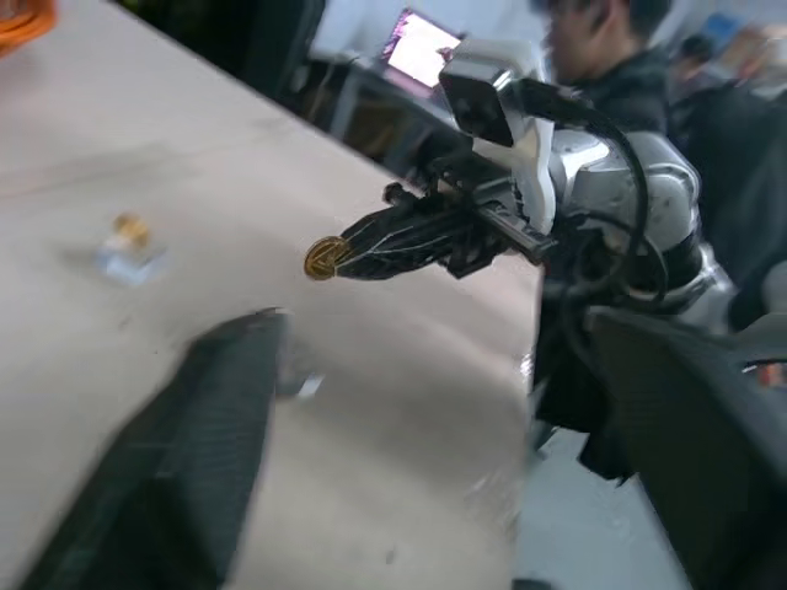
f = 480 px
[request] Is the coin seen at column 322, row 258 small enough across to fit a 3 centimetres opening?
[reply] yes
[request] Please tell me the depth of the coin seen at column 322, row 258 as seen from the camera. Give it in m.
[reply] 0.276 metres
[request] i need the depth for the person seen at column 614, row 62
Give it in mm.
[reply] 924 millimetres
